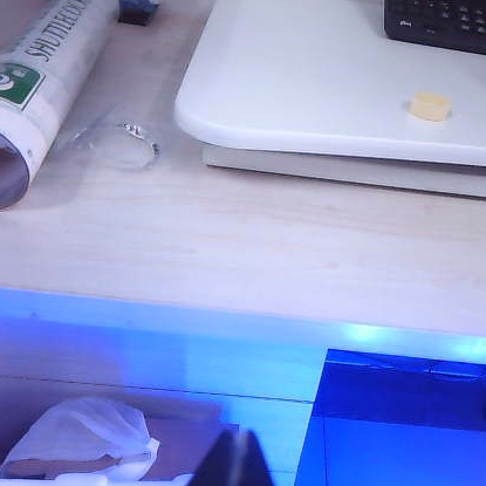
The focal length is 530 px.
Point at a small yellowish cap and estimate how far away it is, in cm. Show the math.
Position in the image: (431, 105)
Edge pixels: (408, 103), (450, 109)
Size in pixels = √((450 − 408)² + (109 − 103)²) = 42 px
Real size ≈ 3.6 cm
Depth = focal length × real size / size in pixels = 530 × 3.6 / 42 = 45.4 cm
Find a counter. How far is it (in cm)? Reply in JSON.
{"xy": [295, 261], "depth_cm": 37.4}
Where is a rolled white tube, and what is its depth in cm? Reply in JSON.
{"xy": [15, 93], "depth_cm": 37.7}
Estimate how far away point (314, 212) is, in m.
0.429
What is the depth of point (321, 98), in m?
0.472
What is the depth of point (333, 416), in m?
1.154
